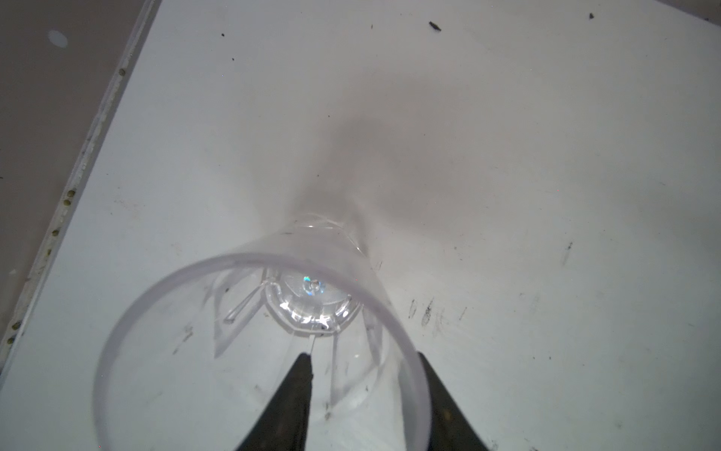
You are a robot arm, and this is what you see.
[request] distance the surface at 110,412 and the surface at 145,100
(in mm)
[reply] Between the surface at 110,412 and the surface at 145,100, the distance is 191 millimeters.
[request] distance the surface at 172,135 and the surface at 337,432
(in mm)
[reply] Between the surface at 172,135 and the surface at 337,432, the distance is 204 millimeters.
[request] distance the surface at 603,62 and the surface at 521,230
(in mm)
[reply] Between the surface at 603,62 and the surface at 521,230, the distance is 105 millimeters.
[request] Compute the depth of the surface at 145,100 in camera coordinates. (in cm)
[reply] The surface at 145,100 appears at a camera distance of 16.6 centimeters.
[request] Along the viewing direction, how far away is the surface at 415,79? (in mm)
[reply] The camera is separated from the surface at 415,79 by 156 millimeters.
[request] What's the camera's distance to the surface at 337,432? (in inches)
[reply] Along the camera's viewing axis, the surface at 337,432 is 6.1 inches out.
